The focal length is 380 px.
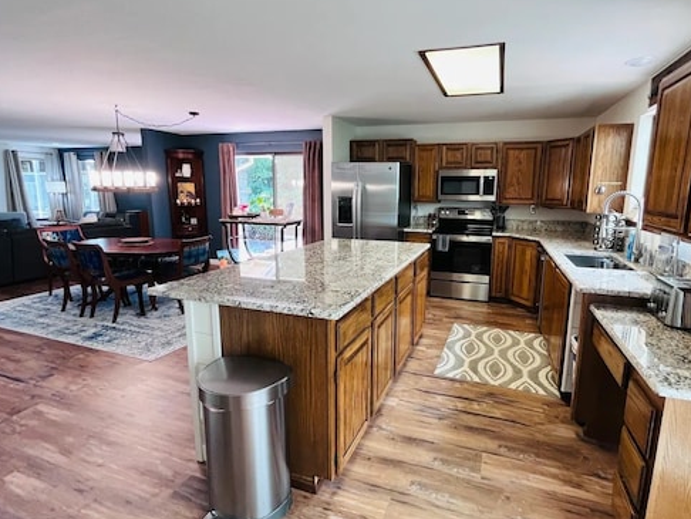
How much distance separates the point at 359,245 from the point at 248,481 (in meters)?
2.23

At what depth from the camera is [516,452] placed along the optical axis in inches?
84.8

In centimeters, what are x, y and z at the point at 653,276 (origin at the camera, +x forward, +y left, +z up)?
(229, -199, -11)

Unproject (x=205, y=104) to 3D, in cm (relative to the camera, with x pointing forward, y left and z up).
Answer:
(454, 160, 180)

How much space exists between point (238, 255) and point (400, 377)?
5.21 metres

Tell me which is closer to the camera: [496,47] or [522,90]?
[496,47]

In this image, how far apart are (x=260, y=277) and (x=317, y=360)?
69cm

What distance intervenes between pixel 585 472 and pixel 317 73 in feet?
10.9

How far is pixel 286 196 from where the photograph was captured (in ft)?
23.7

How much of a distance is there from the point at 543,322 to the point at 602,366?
1405 millimetres

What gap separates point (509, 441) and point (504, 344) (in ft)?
4.80

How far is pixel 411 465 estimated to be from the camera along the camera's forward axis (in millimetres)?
2103

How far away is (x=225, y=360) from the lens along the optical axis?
1.88 m

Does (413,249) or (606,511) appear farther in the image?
(413,249)

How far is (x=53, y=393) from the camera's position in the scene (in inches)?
118

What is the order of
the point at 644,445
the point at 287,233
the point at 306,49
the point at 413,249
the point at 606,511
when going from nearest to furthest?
1. the point at 644,445
2. the point at 606,511
3. the point at 306,49
4. the point at 413,249
5. the point at 287,233

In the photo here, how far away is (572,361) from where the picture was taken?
2.53 meters

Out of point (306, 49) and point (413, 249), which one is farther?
point (413, 249)

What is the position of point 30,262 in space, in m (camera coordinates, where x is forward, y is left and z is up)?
(6.23, 4.74, -0.04)

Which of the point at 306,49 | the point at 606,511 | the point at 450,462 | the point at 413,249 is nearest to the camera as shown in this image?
the point at 606,511

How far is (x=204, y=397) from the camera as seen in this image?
5.48 feet

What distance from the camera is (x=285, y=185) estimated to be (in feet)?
23.7

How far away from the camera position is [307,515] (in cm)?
183
